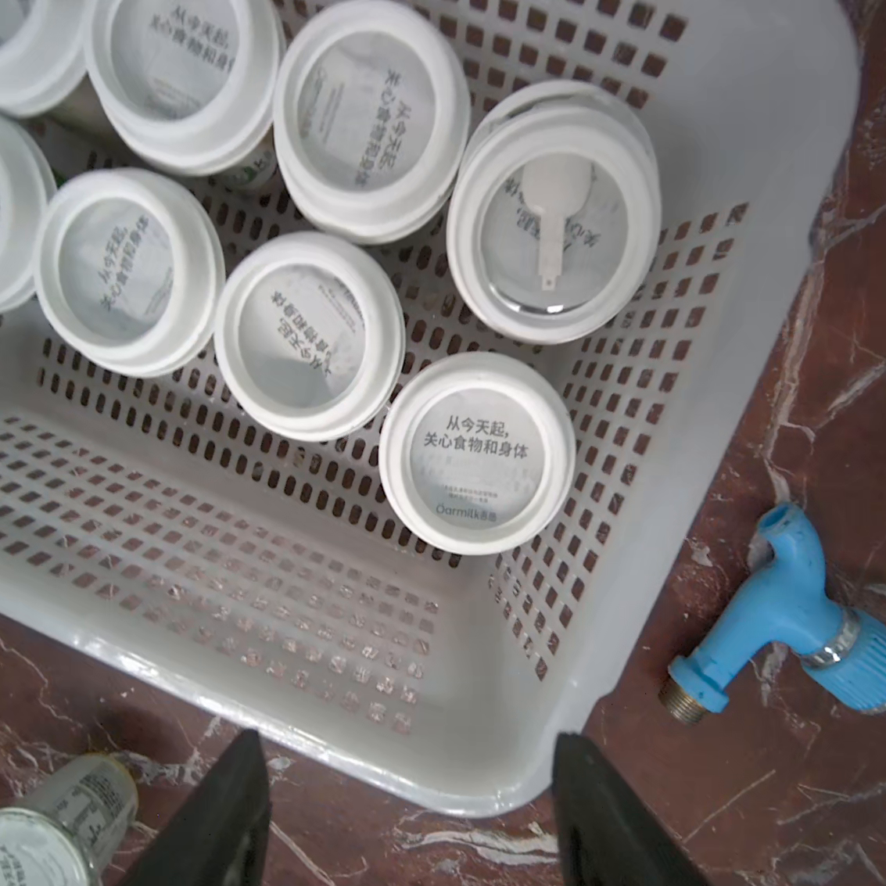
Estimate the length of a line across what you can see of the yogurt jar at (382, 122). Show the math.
True size ~ 6.7 cm
Opposite edges: (274, 122), (469, 122)
Apparent size = 469 - 274 = 195 px
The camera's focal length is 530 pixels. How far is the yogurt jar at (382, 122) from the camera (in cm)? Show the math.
Distance = focal length * true size / apparent size = 530 * 6.7 / 195 = 18.2 cm
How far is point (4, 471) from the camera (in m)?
0.25
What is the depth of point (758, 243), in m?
0.15
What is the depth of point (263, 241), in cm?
26.9
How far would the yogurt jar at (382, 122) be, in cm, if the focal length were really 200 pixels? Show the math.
Distance = focal length * true size / apparent size = 200 * 6.7 / 195 = 6.9 cm
